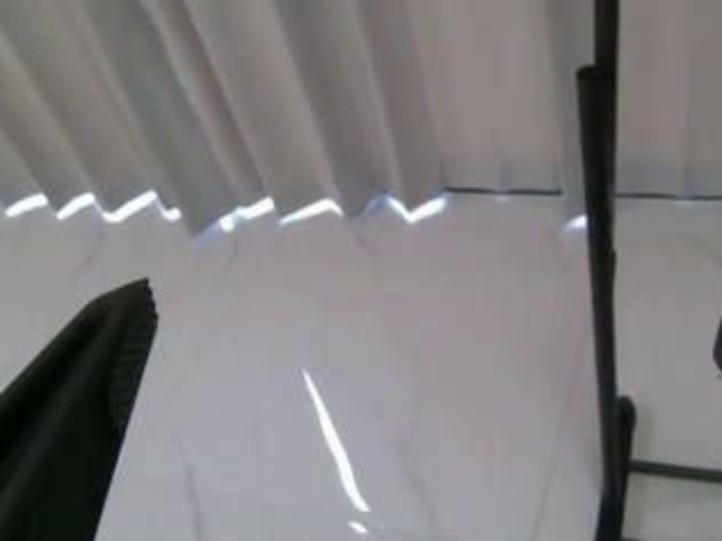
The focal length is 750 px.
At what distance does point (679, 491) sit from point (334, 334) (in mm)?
742

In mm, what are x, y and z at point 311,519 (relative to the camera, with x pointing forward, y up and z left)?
(1248, -428, 82)

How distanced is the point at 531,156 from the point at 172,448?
99.6 cm

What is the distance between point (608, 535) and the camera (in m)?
1.07

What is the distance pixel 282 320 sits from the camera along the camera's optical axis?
1.64m

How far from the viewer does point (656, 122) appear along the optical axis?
5.036ft

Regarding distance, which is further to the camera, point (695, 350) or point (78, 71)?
point (78, 71)

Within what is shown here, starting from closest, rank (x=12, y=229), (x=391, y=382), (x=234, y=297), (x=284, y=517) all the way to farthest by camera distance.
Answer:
1. (x=284, y=517)
2. (x=391, y=382)
3. (x=234, y=297)
4. (x=12, y=229)

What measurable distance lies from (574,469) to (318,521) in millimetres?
440

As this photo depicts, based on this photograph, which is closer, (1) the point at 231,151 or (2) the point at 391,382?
(2) the point at 391,382

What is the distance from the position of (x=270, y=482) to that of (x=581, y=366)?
0.61m

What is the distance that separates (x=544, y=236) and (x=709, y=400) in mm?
536

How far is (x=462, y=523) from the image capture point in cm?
117.6

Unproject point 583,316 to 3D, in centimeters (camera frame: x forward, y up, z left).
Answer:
(144.7, -9.1, -44.0)

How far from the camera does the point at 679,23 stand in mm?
1384

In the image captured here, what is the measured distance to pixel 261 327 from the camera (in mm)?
1643

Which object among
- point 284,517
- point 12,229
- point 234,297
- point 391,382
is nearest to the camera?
point 284,517

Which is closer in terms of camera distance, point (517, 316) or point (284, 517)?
point (284, 517)

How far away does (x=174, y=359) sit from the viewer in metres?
1.63

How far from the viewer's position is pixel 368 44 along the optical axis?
5.123 ft

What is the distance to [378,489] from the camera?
1.26 m

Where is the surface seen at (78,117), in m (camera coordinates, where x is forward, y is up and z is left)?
(1.986, 0.397, 0.734)

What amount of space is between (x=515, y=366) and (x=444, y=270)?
320 millimetres
